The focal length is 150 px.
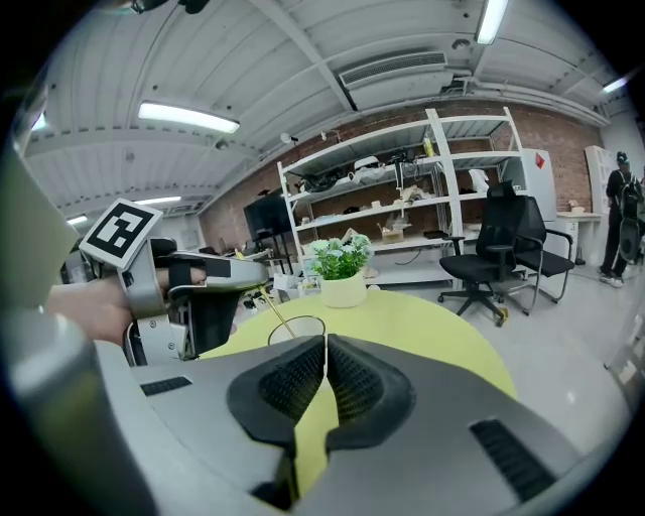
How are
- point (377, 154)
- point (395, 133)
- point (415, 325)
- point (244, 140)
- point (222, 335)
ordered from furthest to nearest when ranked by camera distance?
point (244, 140) → point (377, 154) → point (395, 133) → point (415, 325) → point (222, 335)

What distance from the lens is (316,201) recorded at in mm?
2689

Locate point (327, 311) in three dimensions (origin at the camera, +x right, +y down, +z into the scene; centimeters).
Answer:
(0.5, 15.1, 42.8)

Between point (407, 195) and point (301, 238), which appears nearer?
point (407, 195)

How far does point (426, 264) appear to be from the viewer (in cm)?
200.0

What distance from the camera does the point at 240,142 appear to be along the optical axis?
2421mm

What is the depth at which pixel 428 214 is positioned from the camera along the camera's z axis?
6.408ft

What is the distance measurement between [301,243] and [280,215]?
2.366 ft

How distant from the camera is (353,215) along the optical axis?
72.95 inches

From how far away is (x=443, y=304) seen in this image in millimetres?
1385

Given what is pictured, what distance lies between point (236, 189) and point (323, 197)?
2701 mm

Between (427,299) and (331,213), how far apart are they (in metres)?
2.02

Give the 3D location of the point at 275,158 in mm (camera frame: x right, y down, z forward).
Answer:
(-1069, -2177, 2866)

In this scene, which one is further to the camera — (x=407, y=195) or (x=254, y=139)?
(x=254, y=139)

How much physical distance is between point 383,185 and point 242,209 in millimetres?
3422

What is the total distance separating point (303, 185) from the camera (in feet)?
6.68

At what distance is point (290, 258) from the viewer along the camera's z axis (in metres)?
3.27
